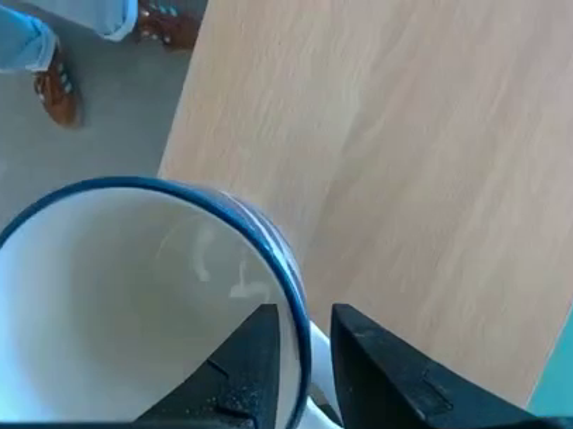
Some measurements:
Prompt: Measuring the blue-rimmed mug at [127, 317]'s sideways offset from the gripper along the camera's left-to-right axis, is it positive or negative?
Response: negative

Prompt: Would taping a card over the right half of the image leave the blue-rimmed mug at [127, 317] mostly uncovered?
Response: yes

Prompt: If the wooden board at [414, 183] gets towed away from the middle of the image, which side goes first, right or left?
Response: right

